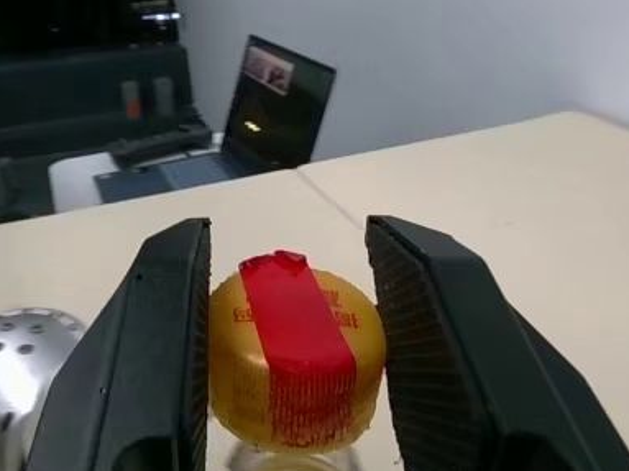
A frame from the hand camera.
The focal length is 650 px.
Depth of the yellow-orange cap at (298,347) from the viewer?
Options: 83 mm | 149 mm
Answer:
83 mm
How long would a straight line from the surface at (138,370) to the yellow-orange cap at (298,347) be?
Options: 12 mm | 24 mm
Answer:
24 mm
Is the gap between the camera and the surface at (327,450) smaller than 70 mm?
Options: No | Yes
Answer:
No
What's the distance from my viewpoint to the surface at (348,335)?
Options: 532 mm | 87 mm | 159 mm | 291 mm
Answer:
87 mm
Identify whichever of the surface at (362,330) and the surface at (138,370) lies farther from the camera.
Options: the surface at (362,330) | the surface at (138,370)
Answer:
the surface at (362,330)
